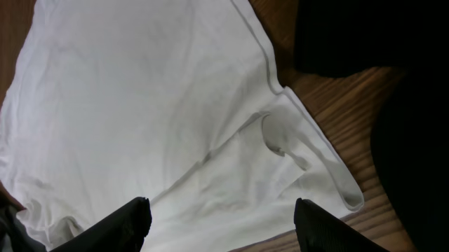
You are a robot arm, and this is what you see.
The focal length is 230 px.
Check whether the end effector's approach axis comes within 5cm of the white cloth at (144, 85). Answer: No.
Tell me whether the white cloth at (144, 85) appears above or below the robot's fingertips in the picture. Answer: Above.
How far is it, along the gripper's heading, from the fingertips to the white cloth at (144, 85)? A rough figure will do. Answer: Approximately 6in.
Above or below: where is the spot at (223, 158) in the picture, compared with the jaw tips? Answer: Above.
